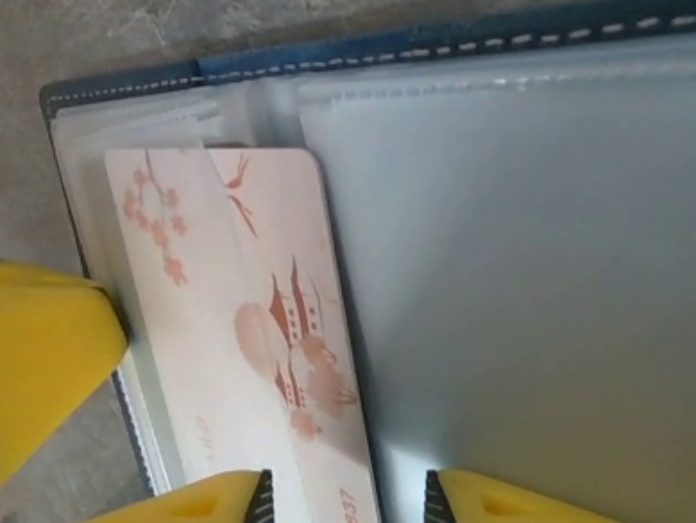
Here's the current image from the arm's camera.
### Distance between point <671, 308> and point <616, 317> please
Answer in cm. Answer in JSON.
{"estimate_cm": 0.6}

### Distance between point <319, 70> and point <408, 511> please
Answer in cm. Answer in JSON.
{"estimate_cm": 6.9}

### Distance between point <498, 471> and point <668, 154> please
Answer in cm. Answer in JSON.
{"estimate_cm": 4.8}

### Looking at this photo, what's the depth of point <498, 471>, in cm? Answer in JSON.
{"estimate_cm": 9.3}

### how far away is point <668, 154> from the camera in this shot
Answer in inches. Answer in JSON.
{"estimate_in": 2.6}

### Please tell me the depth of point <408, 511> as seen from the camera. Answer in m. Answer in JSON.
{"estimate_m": 0.111}

